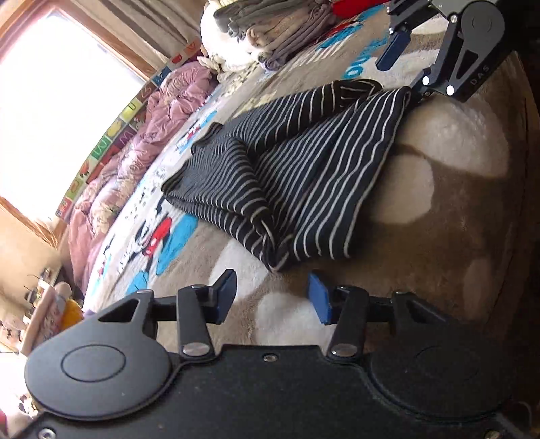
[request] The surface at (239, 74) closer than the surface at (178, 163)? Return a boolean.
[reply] false
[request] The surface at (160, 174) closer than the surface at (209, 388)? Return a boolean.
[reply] false
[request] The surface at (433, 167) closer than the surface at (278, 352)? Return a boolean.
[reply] false
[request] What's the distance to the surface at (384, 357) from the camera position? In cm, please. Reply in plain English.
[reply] The camera's distance to the surface at (384, 357) comes out to 5.3 cm.
